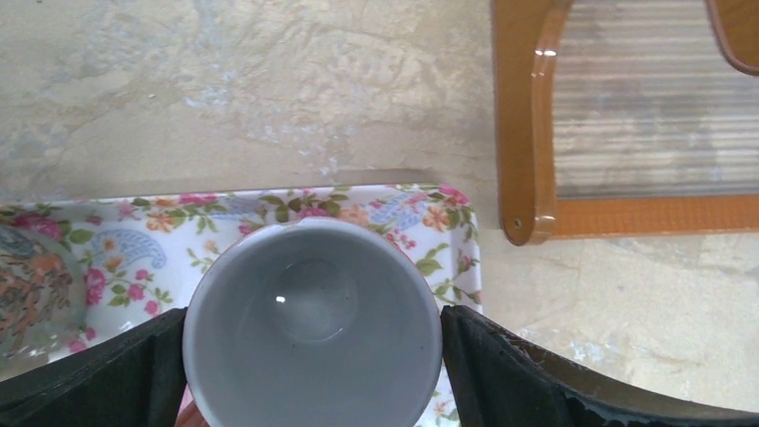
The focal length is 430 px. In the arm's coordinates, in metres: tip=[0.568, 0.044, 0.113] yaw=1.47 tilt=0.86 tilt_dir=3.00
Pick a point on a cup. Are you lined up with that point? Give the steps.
Cup: pixel (313, 329)
Going straight down, the gripper lands at: (319, 307)
Gap right in the picture: about -0.002 m
Gap up in the picture: about -0.009 m
Picture right, in the arm's axes = (cos(yaw), sin(yaw)) = (cos(1.47), sin(1.47)) = (0.101, 0.995)
Picture up, in the arm's axes = (-sin(yaw), cos(yaw)) = (-0.995, 0.101)
Move = gap right * picture right + gap up * picture up = -0.002 * (0.101, 0.995) + (-0.009) * (-0.995, 0.101) = (0.009, -0.003) m
New position = tip + move = (0.568, 0.044) + (0.009, -0.003) = (0.577, 0.041) m
Length of the move = sqrt(0.009^2 + (-0.003)^2) = 0.009 m
Lined up (within 0.02 m)? 0.009 < 0.02, so yes
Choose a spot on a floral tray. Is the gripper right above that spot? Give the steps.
Floral tray: pixel (147, 241)
Going straight down, the gripper lands at: (319, 307)
Gap right in the picture: about -0.093 m
Gap up in the picture: about 0.028 m
Picture right, in the arm's axes = (cos(yaw), sin(yaw)) = (cos(1.47), sin(1.47)) = (0.101, 0.995)
Picture up, in the arm's axes = (-sin(yaw), cos(yaw)) = (-0.995, 0.101)
Move = gap right * picture right + gap up * picture up = -0.093 * (0.101, 0.995) + 0.028 * (-0.995, 0.101) = (-0.037, -0.090) m
New position = tip + move = (0.568, 0.044) + (-0.037, -0.090) = (0.531, -0.046) m
Length of the move = sqrt((-0.037)^2 + (-0.090)^2) = 0.097 m
Lined up (within 0.02 m)? 0.097 >= 0.02, so no
